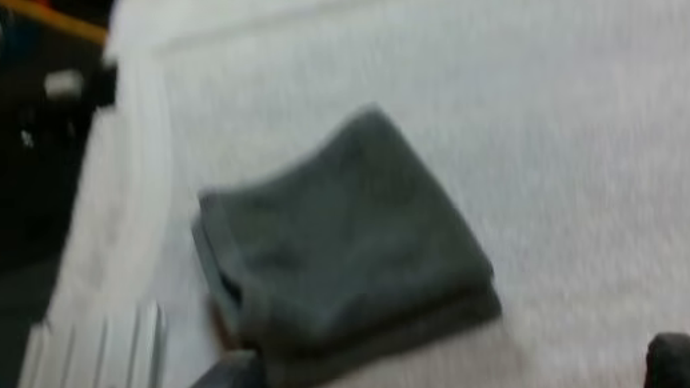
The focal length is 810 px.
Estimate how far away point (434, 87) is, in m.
0.615
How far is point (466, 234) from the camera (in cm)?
46.0
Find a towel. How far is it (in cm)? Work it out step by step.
Location: (342, 247)
Endpoints: (220, 320), (452, 203)
Size in pixels = sqrt((452 - 220)^2 + (320 - 203)^2) = 260 px
Physical size: about 14.5 cm
Depth = focal length * physical size / size in pixels = 810 * 14.5 / 260 = 45.2 cm
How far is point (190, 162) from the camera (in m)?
0.595
